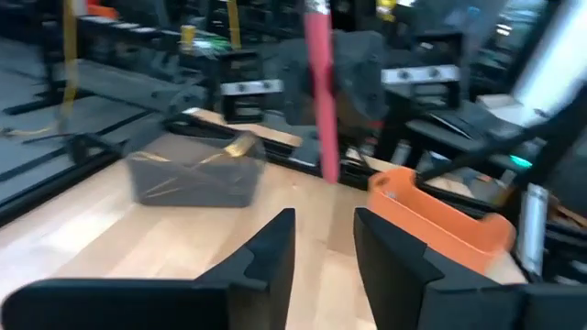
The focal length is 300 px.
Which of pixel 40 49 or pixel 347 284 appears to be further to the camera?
pixel 40 49

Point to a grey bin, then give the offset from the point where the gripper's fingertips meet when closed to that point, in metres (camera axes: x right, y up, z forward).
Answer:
[192,179], offset (-0.161, 0.003, 0.322)

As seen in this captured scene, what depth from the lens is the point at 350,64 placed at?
0.163 m

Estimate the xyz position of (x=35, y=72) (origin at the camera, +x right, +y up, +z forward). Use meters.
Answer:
(-2.549, 0.932, 2.873)

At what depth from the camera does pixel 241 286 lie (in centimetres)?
3.9

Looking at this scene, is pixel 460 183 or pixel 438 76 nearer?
pixel 438 76

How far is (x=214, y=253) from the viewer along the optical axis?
1.255 feet

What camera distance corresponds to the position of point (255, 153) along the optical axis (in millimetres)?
512

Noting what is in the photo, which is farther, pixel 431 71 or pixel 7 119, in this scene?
pixel 7 119

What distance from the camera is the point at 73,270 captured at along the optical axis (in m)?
0.319

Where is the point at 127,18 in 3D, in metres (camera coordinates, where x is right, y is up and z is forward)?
(-1.135, 1.004, 1.974)

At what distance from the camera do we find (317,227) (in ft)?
1.557

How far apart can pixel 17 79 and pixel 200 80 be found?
63.07 inches

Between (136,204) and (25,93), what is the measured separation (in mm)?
3005

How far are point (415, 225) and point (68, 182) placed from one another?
507mm

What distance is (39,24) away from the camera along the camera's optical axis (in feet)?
6.908

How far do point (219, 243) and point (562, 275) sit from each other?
25.97 inches

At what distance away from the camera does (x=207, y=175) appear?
0.433m
